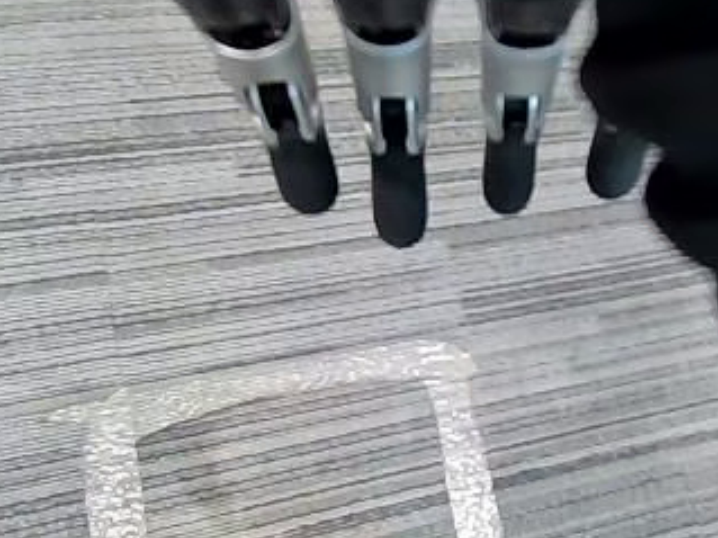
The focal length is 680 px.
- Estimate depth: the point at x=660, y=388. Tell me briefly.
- Close to 58.9 centimetres.
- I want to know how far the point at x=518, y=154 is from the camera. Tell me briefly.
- Its depth is about 16.6 centimetres.
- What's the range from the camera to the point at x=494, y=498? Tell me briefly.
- Its depth is about 55.0 centimetres.
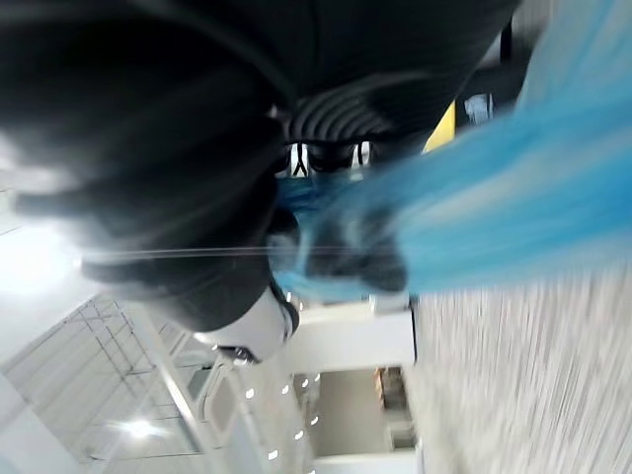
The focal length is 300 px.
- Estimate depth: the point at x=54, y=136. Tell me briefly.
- Close to 4.0 centimetres.
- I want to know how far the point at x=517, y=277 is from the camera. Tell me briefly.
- Its depth is about 8.9 centimetres.
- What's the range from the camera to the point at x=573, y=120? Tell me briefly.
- Its depth is about 7.1 centimetres.
